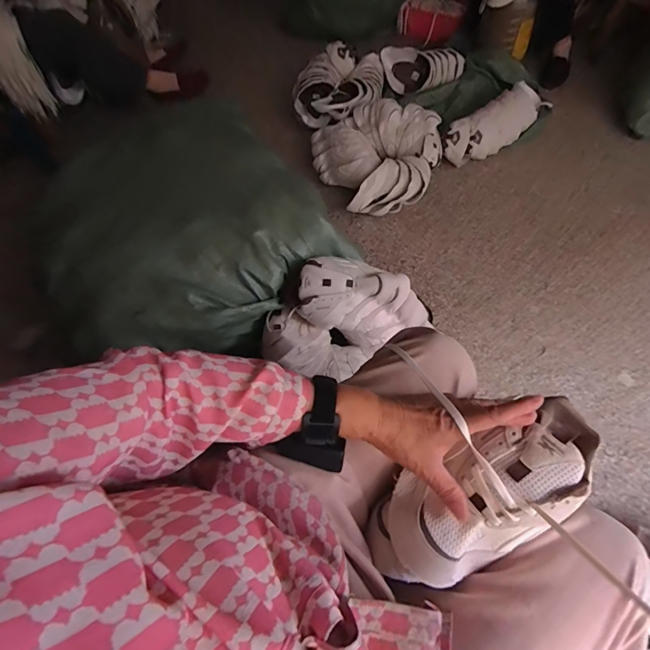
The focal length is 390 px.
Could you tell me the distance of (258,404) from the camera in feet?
1.125

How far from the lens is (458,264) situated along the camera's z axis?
108.4cm

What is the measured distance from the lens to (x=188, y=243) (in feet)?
2.498

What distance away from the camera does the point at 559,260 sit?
106.7 cm

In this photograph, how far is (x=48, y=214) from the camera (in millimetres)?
951

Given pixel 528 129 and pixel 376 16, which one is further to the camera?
pixel 376 16

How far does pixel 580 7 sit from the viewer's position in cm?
148.0

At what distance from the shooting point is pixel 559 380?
892 mm

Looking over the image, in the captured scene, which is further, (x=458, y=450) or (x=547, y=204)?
(x=547, y=204)

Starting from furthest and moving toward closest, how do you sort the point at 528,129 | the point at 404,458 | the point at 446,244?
the point at 528,129 > the point at 446,244 > the point at 404,458

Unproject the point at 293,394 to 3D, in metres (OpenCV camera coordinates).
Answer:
(-0.029, 0.063, 0.352)

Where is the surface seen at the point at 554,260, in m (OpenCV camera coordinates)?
(0.634, -0.179, 1.070)

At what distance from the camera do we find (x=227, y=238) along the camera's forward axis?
2.535 feet

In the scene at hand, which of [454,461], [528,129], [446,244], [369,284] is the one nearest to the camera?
[454,461]

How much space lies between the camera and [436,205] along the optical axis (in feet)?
3.915

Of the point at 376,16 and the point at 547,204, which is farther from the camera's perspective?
the point at 376,16

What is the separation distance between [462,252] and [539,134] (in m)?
0.609

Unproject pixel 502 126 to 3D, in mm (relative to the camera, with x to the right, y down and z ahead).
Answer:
(558, -624, 1214)

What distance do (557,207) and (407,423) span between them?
110.6 centimetres

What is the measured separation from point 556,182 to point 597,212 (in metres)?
0.159

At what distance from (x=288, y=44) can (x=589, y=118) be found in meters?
1.168

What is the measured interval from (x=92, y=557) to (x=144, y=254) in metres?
0.645

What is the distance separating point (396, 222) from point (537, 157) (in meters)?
0.547
